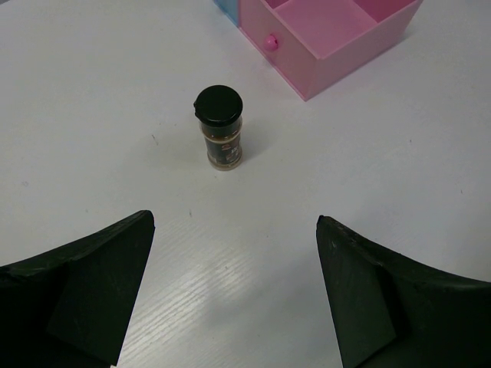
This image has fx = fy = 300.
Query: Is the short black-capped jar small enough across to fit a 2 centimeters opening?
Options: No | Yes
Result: No
